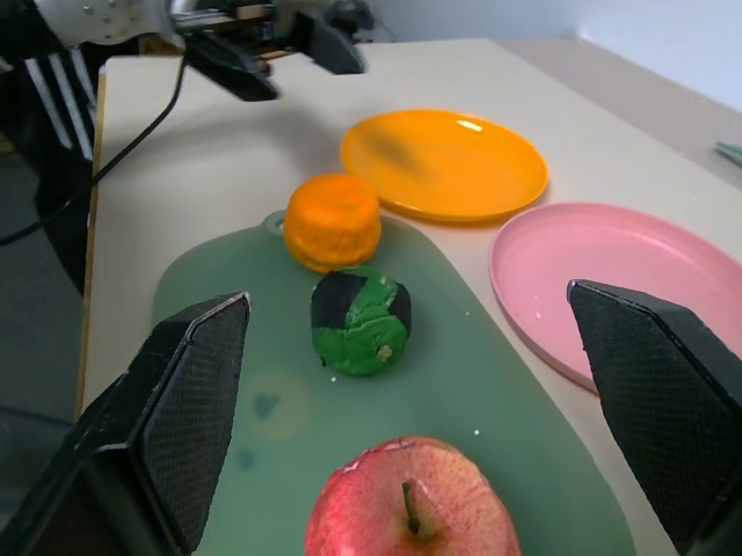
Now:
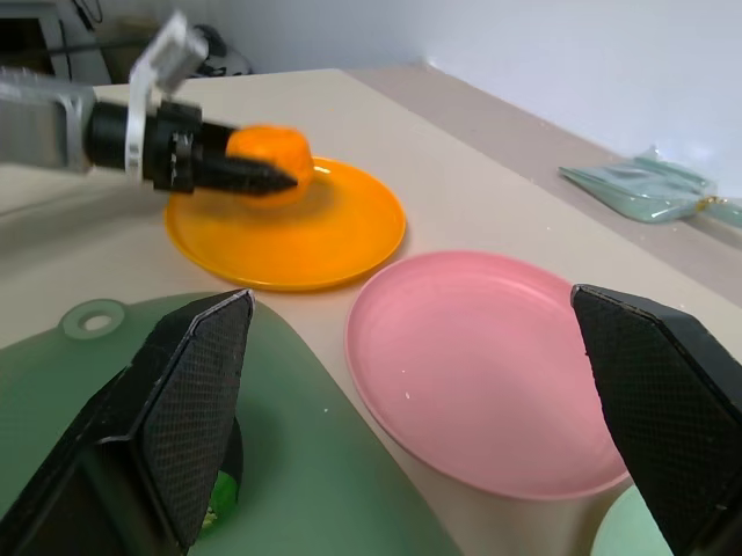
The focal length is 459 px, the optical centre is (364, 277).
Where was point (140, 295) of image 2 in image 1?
hidden
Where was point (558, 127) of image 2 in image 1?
[721, 104]
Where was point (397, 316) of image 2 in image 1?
[533, 254]
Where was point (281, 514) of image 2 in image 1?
[429, 379]
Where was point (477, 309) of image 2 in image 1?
[610, 258]
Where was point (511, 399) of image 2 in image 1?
hidden
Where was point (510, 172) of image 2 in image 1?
[659, 144]
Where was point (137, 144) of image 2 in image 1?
moved
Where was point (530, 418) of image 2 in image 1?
hidden
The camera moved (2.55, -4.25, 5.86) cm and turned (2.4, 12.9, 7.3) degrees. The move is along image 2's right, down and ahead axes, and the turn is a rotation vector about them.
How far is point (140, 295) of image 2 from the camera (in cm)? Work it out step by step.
In image 1: hidden, so can't triangulate
Depth by eye ≈ 32.0 cm
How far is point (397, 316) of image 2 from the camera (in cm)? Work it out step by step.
In image 1: (533, 254)
Lens distortion: small
With the camera's turn undone = (533, 254) rotated by (-2.4, -12.9, -7.3) degrees = (420, 260)
Parallax in y = 260 - 316 = -56 px
Pixels from centre = 260 - 277 = -17 px
Depth = (focal length * move down - pixels from centre * move ahead) / parallax = (459 * (-4.25) - (-17) * 5.86) / (-56) = (-1950.75 - (-99.62)) / (-56) = -1851.13 / (-56) = 33.1 cm
